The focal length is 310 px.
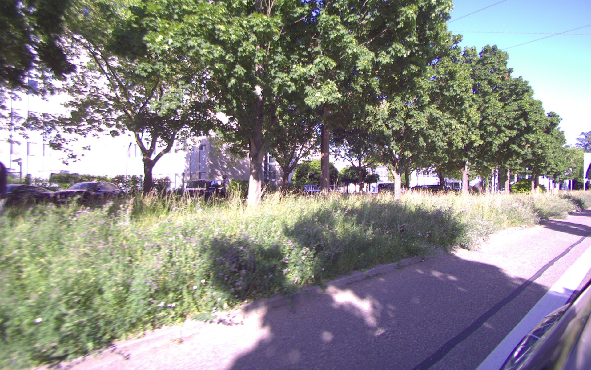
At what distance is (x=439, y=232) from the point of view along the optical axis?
6.69 meters

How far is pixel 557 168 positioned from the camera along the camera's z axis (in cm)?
4147

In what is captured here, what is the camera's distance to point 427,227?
650 cm

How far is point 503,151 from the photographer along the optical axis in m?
30.5

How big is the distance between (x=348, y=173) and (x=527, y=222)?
38622 millimetres

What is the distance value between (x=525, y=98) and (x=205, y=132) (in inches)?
978

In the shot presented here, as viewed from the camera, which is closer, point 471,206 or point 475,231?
point 475,231

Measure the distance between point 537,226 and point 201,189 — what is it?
61.6ft

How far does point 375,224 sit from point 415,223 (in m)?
1.25

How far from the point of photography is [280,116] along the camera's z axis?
1254cm

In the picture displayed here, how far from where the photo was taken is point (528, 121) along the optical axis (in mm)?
24621

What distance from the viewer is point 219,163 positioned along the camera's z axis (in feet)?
118

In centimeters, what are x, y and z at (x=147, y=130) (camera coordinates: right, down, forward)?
(-556, -189, 1177)

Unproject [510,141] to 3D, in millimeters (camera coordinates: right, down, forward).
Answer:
(19625, -3442, 27432)

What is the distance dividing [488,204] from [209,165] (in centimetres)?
2951

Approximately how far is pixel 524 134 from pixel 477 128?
4.51 meters

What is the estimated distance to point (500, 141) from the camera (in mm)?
24594

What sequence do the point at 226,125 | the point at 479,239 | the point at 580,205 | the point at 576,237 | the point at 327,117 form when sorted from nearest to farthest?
the point at 479,239 < the point at 576,237 < the point at 226,125 < the point at 327,117 < the point at 580,205

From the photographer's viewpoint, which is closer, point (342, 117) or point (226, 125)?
point (226, 125)

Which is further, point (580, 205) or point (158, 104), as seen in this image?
point (580, 205)

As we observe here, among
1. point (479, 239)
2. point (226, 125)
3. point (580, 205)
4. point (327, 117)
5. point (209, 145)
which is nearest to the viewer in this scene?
point (479, 239)

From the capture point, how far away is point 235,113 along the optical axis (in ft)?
37.5

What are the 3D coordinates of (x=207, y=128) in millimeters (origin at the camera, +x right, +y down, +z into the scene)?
(-3998, -2410, 14555)
